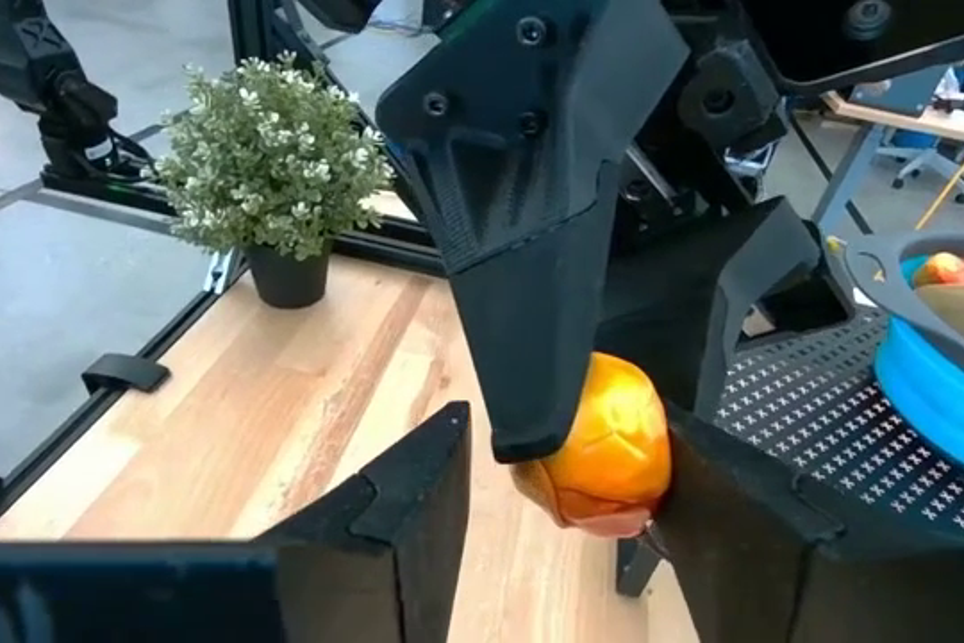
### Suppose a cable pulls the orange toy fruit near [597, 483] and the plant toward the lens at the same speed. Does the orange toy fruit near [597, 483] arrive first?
Yes.

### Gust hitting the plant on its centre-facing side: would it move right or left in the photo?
Left.

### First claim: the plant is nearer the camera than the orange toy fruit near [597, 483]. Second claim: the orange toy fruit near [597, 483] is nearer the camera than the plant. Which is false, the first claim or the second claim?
The first claim.

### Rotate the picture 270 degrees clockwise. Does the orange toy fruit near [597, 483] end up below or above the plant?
Above.

